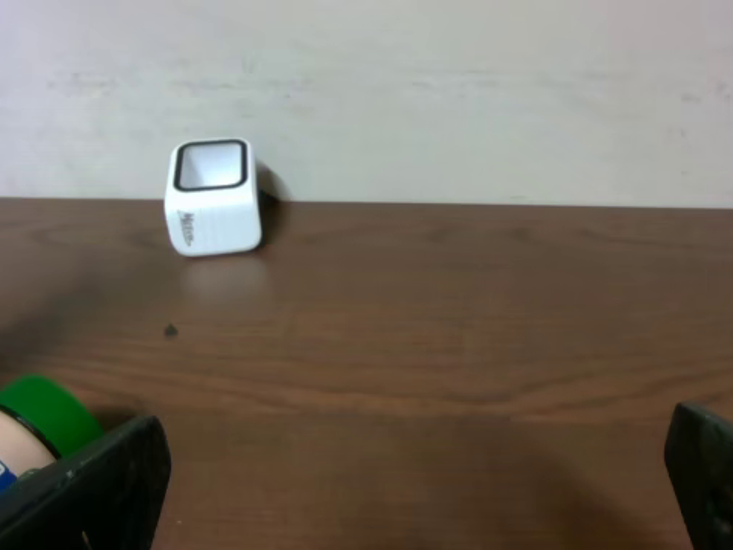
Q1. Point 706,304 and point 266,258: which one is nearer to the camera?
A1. point 706,304

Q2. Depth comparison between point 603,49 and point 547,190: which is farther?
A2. point 547,190

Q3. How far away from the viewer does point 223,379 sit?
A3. around 0.357 metres

